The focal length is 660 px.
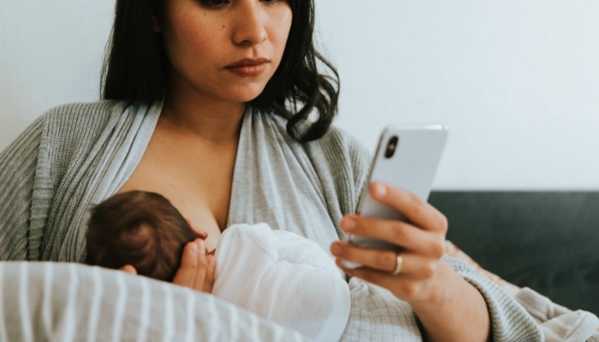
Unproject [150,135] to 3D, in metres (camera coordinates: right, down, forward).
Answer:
(-0.24, -0.06, 1.06)

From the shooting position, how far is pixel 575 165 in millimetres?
1704

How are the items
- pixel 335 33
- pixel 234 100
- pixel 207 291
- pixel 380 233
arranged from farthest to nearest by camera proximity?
pixel 335 33 > pixel 234 100 > pixel 207 291 > pixel 380 233

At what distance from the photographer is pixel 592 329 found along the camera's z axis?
96 cm

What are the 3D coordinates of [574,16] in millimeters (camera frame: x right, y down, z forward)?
(675, -379, 1615)

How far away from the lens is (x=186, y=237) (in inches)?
31.6

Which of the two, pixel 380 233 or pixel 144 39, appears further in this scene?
pixel 144 39

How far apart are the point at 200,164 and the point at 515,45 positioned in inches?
35.1

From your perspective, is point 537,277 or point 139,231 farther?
point 537,277

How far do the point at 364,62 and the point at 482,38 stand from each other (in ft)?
1.02

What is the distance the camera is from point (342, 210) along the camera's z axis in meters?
1.10

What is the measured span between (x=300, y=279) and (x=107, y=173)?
0.37 m

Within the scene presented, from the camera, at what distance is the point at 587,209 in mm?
1650

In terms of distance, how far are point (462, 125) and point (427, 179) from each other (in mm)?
946

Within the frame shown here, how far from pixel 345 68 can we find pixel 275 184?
0.48 m

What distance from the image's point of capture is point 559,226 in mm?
1626

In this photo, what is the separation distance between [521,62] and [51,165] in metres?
1.13

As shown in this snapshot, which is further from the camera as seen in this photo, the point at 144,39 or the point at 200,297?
the point at 144,39

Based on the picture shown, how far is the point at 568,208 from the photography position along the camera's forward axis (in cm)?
164

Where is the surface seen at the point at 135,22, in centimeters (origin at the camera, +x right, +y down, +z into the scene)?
(-26, -23, 104)

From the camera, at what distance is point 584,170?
1710 millimetres

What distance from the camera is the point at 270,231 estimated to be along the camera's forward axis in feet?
2.88

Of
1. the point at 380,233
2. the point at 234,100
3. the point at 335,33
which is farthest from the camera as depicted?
the point at 335,33
